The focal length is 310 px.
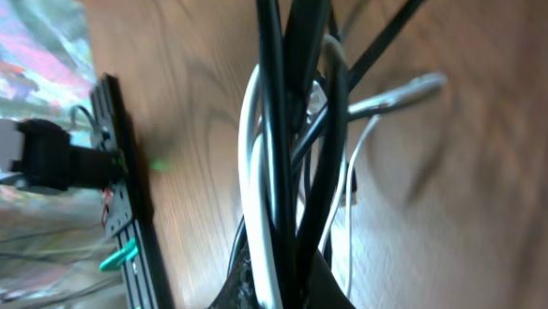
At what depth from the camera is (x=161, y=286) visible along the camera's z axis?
1.302 ft

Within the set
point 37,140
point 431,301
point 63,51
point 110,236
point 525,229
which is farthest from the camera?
point 63,51

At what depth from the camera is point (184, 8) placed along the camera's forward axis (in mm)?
489

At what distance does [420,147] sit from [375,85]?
0.07 meters

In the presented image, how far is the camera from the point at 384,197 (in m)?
0.27

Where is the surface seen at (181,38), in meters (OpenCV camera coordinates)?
(-0.145, -0.182, 0.478)

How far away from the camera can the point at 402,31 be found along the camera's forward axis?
283mm

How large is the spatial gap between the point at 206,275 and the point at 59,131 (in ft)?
0.88

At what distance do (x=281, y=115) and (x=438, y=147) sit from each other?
219 millimetres

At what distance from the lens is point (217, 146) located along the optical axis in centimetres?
39.1

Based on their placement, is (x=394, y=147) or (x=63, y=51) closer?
(x=394, y=147)

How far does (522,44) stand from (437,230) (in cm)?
15.5

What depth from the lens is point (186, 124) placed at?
0.43 m

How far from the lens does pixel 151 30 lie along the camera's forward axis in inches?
21.02

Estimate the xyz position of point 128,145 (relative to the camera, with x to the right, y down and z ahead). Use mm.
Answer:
(-238, -15, 493)

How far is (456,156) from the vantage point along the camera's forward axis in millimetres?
241

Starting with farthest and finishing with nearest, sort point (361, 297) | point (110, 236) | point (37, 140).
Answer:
point (110, 236)
point (37, 140)
point (361, 297)

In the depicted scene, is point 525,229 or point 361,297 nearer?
point 525,229

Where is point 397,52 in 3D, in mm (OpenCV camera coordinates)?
(114, -95, 283)

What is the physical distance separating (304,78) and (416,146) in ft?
0.70

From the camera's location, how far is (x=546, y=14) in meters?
0.23

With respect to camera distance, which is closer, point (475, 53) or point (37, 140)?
point (475, 53)

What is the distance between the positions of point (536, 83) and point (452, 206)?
107 mm
